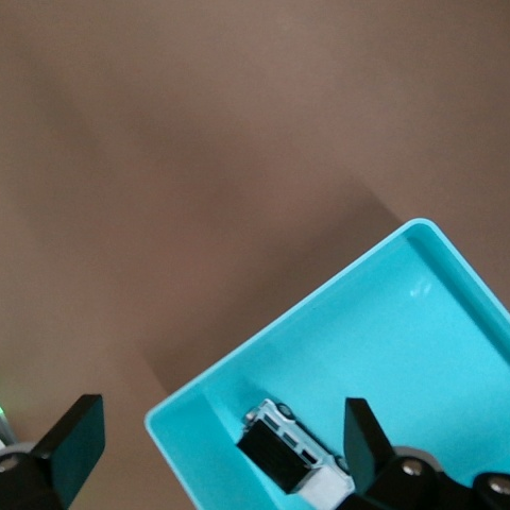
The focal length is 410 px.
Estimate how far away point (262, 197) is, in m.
0.455
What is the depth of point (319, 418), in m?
0.445
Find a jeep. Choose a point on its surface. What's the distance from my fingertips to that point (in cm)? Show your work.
Where the fingertips would meet: at (227, 406), depth ≈ 16.4 cm
Jeep: at (294, 458), depth ≈ 40.7 cm
Forward = object depth - fingertip depth = 40.7 - 16.4 = 24.3 cm
Right of the fingertips ≈ 5.1 cm
Down from the fingertips ≈ 14.1 cm
Straight-line distance = √(forward² + right² + down²) = √(24.3² + 5.1² + 14.1²) = 28.6 cm
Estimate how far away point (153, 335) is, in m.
0.506
